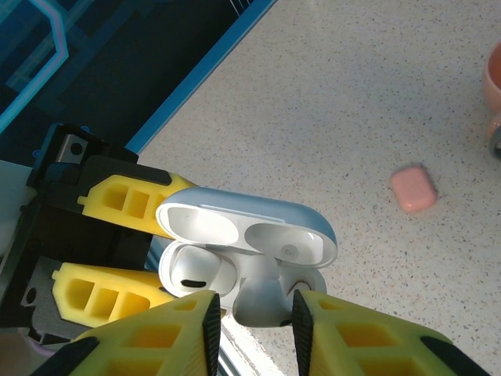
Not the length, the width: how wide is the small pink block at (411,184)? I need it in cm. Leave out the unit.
5
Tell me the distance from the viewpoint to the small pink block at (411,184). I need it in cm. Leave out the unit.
40
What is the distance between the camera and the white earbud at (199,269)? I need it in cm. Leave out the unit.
10
